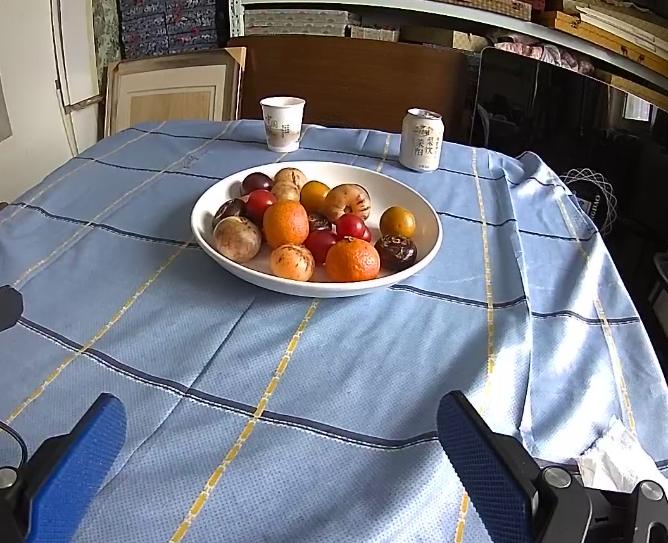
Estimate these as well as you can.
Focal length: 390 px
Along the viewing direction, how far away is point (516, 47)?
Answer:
45.0 in
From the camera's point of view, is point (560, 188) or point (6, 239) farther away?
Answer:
Point (560, 188)
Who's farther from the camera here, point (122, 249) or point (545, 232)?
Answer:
Point (545, 232)
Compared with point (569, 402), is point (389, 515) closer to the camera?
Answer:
Yes
